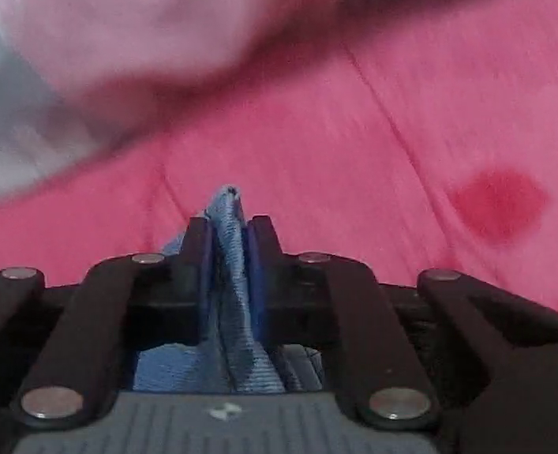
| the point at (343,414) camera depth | 6 centimeters |
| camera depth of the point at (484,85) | 32 centimeters |
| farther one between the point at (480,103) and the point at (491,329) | The point at (480,103) |
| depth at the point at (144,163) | 35 centimeters |
